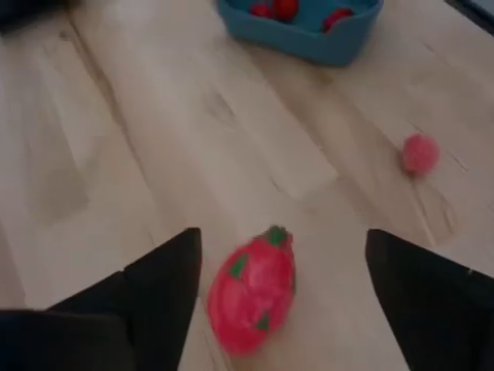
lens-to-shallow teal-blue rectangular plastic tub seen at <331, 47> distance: 28 centimeters
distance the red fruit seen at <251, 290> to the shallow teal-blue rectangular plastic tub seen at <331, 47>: 21 centimeters
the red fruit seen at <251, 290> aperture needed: 6 centimeters
